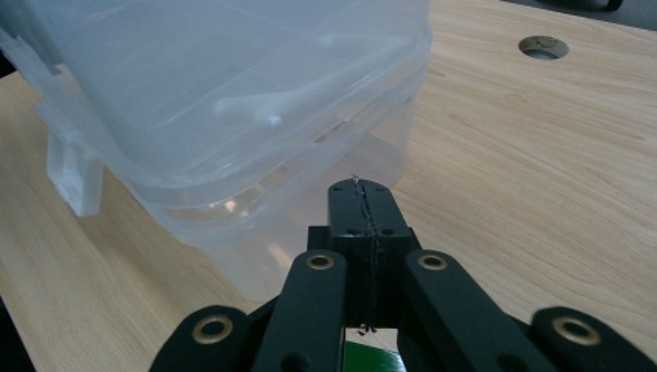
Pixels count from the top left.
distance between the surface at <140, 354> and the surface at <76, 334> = 5 cm
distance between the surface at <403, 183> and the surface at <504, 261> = 9 cm
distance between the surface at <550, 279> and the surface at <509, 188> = 7 cm
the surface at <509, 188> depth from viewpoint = 26 cm
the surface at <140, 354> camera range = 21 cm
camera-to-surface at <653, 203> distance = 24 cm
